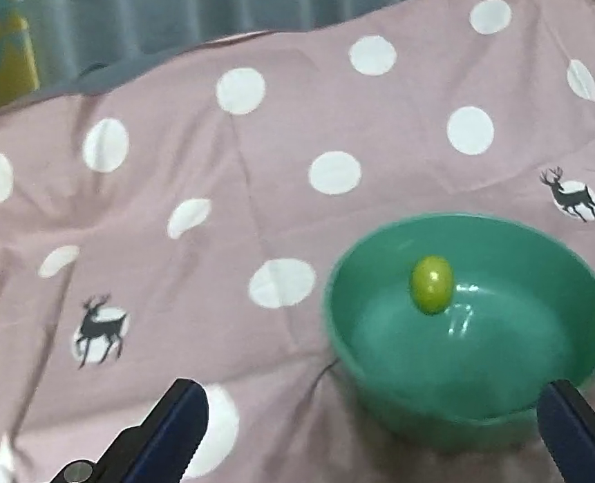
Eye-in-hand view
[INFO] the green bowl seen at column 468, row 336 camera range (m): 0.326
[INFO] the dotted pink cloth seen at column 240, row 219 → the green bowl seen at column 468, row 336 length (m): 0.295
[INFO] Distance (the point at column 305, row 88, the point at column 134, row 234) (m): 0.303
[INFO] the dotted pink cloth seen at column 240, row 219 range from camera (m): 0.506
